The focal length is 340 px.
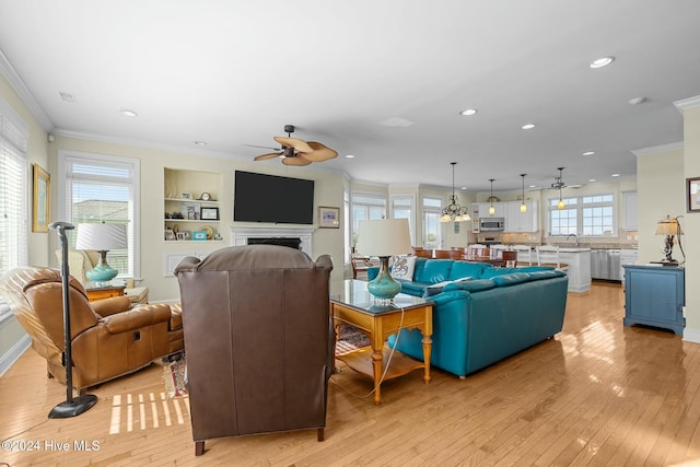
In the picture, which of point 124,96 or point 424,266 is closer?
point 124,96

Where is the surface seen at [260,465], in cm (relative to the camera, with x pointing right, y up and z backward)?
(-47, -121, -175)

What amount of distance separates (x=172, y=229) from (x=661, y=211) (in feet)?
26.1

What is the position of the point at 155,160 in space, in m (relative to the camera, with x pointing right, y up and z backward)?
(-3.07, 1.16, -5.30)

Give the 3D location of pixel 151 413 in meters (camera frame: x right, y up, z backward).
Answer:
(-1.34, -1.22, -2.27)

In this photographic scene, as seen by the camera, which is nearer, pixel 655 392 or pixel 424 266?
pixel 655 392

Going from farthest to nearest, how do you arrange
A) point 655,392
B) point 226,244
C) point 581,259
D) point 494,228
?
point 494,228 > point 581,259 > point 226,244 > point 655,392

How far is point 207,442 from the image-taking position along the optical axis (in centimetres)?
197

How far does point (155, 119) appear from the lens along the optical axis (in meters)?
4.22

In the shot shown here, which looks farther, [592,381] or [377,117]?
[377,117]

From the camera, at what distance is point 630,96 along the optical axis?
3.49 m

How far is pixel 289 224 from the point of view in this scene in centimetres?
652

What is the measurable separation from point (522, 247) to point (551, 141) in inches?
149

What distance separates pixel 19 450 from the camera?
6.18 feet

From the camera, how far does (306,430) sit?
206cm

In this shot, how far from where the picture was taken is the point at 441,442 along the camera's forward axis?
195 centimetres

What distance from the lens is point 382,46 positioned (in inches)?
101

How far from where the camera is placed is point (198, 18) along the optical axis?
2240 millimetres

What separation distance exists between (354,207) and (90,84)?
6.10 m

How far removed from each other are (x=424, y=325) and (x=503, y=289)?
91 centimetres

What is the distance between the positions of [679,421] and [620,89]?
2924mm

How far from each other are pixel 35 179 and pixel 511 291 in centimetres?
526

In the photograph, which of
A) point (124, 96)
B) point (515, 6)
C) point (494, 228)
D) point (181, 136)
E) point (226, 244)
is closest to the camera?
point (515, 6)
